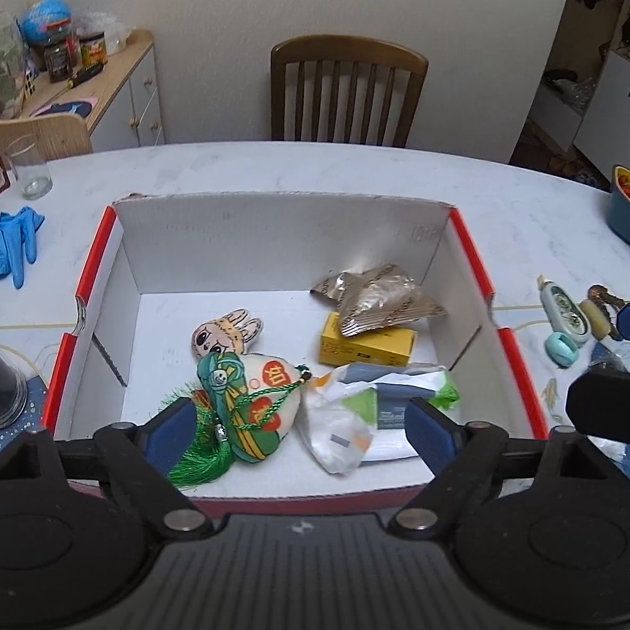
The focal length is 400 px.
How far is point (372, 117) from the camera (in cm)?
111.2
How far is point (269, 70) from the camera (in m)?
1.001
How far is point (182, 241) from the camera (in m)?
0.314
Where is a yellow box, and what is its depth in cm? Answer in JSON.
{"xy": [380, 346], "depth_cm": 29.4}
